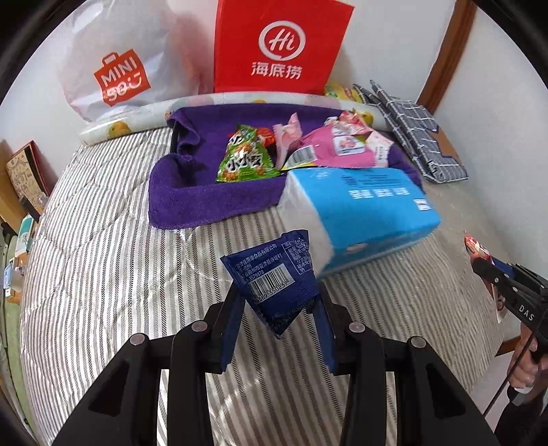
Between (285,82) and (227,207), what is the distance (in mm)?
312

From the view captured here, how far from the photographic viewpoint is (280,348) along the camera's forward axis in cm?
14.0

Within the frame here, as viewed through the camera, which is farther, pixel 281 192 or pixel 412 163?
pixel 412 163

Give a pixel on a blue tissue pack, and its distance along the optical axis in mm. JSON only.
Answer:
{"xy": [360, 213], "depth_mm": 153}

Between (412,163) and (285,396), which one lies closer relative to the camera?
(285,396)

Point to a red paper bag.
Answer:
(277, 48)

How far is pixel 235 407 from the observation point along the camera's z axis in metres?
0.11

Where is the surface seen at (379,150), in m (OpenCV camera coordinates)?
(0.150, -0.122, 0.271)

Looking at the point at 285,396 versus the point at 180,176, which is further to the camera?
the point at 180,176

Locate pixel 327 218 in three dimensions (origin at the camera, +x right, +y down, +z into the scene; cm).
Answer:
(3.5, -1.0, 14.6)

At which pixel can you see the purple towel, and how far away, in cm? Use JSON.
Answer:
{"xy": [192, 202], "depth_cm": 17.4}

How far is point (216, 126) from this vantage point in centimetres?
29.7

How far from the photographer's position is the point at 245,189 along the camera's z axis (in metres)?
0.19

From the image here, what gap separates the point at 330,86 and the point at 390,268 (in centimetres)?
44.5

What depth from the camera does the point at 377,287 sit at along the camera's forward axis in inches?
7.24

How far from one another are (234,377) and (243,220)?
142 mm

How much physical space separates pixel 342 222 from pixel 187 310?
0.14 m

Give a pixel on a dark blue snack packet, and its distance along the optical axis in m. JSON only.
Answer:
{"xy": [274, 274], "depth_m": 0.104}

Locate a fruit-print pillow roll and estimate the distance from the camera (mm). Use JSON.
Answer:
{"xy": [116, 124], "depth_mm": 235}

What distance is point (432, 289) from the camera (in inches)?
7.56

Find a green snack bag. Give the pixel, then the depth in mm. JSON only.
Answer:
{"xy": [245, 161], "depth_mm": 210}

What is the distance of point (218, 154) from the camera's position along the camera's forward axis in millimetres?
255

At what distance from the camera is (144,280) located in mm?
152
